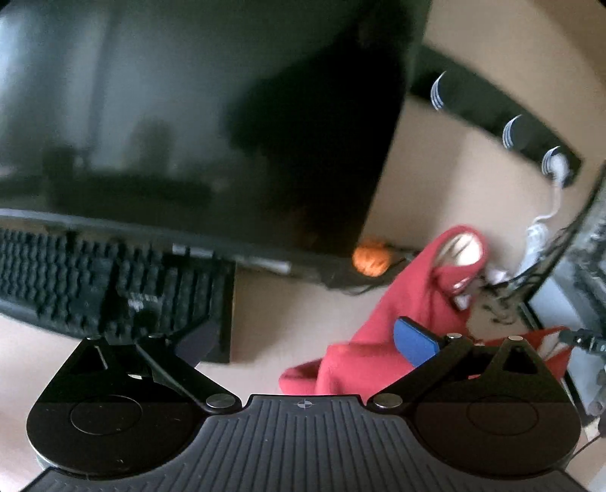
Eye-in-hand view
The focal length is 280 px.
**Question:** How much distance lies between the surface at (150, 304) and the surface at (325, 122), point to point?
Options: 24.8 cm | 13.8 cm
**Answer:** 24.8 cm

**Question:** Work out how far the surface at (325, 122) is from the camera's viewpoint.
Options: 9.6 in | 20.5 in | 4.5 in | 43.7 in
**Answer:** 9.6 in

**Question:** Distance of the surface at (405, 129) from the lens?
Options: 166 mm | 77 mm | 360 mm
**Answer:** 360 mm

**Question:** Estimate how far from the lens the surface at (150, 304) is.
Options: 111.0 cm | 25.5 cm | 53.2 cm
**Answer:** 25.5 cm

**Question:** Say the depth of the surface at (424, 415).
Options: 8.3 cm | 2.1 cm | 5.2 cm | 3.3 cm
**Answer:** 5.2 cm

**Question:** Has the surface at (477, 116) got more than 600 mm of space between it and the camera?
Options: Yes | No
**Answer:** No

